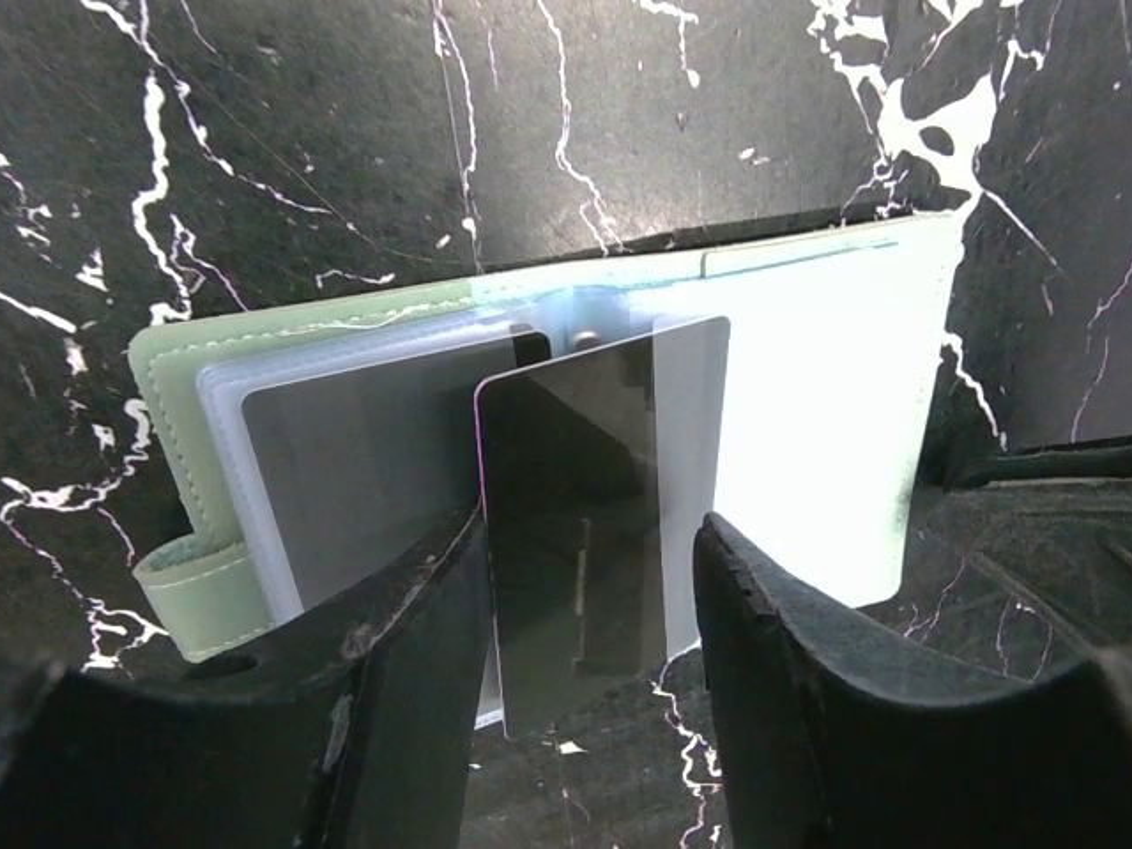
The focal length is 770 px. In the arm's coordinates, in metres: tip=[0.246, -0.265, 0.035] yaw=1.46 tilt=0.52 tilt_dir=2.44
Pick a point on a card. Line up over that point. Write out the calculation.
Card: at (596, 420)
Spot straight below the gripper: (589, 522)
Offset right in the picture ≈ 0.000 m
Offset up in the picture ≈ 0.023 m
Picture right, in the arm's axes = (cos(yaw), sin(yaw)) = (cos(1.46), sin(1.46)) = (0.111, 0.994)
Picture up, in the arm's axes = (-sin(yaw), cos(yaw)) = (-0.994, 0.111)
Move = offset right × picture right + offset up × picture up = 0.000 × (0.111, 0.994) + 0.023 × (-0.994, 0.111) = (-0.023, 0.003) m
Goal = tip + move = (0.246, -0.265) + (-0.023, 0.003) = (0.223, -0.262) m
Distance to move = √((-0.023)² + 0.003²) = 0.023 m
Lined up before the move (within 0.02 m)? 0.023 ≥ 0.02, so no
